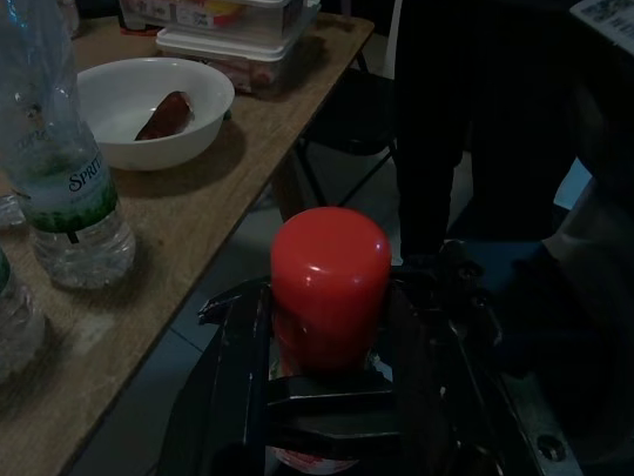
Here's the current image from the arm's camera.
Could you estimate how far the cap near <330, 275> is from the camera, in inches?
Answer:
3.9 inches.
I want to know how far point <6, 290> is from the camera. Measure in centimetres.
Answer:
24.0 centimetres.
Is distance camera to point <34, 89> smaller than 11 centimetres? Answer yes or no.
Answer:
No.
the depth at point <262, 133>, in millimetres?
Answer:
482 millimetres.
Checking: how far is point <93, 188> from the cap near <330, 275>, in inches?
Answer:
8.7 inches.
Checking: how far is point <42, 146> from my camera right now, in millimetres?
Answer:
237 millimetres.
